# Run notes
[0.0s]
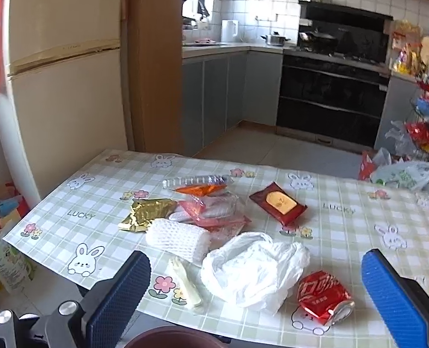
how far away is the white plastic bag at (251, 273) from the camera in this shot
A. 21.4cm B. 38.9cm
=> B
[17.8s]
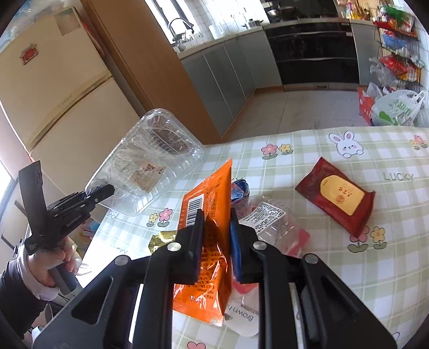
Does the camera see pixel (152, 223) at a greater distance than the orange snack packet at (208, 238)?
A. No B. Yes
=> B
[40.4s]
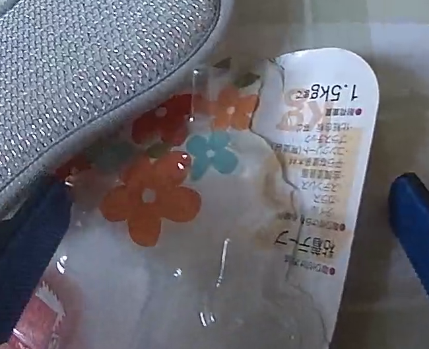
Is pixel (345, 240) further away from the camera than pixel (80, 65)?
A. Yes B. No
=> B
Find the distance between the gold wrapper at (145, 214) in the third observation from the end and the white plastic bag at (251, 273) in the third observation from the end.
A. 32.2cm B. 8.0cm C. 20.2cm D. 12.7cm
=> A
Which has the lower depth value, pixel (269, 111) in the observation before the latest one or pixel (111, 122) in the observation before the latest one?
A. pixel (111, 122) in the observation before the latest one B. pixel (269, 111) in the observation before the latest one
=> A
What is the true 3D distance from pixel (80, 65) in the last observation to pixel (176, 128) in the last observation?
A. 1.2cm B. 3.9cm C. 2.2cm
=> B
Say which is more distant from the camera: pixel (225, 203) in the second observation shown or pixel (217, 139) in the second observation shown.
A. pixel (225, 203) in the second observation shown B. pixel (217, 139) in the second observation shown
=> B
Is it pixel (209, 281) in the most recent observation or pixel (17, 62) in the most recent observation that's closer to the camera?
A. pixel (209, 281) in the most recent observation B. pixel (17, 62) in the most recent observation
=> A
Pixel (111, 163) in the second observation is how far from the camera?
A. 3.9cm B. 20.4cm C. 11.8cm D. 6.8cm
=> B
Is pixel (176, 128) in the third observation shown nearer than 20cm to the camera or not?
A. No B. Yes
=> B
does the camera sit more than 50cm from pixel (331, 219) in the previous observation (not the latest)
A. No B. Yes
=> A
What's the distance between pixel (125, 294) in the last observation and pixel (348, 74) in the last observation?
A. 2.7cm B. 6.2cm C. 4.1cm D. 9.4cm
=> D
